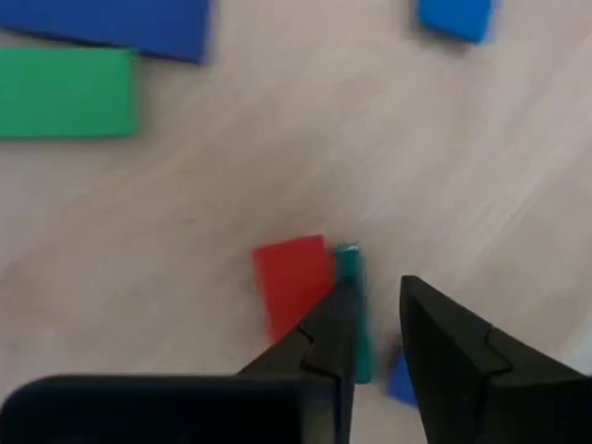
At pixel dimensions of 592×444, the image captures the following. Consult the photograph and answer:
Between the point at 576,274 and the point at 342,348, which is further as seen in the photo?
the point at 576,274

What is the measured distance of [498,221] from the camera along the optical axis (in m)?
0.116

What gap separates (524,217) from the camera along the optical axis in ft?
0.383

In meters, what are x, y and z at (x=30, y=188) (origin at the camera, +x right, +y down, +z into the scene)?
(-0.061, -0.008, 0.099)

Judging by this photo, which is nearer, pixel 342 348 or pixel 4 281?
pixel 342 348

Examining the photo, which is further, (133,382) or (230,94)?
(230,94)

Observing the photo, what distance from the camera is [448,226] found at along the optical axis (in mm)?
114

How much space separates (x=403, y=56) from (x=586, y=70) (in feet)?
0.200

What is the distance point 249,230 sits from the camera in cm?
10.6

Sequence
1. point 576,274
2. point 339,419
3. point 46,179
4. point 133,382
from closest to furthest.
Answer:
point 133,382, point 339,419, point 46,179, point 576,274

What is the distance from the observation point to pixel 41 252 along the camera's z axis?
0.330 ft

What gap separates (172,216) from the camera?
10.4 cm

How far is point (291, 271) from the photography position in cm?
10.3

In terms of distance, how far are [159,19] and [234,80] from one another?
0.021m

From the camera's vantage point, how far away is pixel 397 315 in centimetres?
11.4

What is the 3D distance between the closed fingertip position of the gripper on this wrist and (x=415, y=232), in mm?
21

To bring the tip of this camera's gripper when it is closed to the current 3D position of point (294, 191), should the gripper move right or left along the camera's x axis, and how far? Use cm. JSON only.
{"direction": "left", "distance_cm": 2.2}

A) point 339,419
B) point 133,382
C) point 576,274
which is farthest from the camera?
point 576,274

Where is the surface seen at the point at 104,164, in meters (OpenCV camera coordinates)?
(-0.046, -0.014, 0.100)

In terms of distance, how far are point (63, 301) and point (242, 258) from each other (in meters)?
0.044

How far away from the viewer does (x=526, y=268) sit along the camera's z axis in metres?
0.118

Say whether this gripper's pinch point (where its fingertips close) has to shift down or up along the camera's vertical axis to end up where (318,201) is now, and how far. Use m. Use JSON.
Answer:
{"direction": "up", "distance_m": 0.025}

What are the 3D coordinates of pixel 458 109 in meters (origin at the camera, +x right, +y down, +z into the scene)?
(0.047, -0.032, 0.110)

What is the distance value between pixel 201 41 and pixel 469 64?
73 mm

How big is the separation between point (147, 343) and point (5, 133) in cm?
5.7

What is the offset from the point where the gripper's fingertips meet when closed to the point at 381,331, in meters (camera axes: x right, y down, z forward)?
(0.003, 0.013, 0.007)
